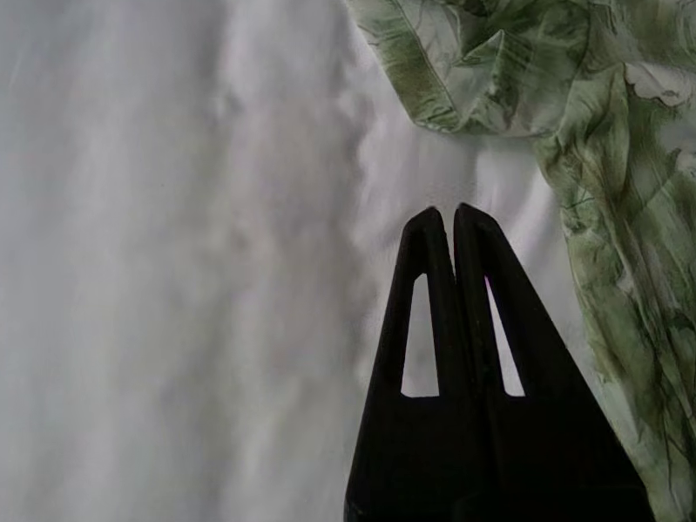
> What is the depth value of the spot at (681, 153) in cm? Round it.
31 centimeters
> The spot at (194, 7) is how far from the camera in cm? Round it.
28 centimeters
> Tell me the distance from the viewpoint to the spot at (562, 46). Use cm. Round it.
29 centimeters
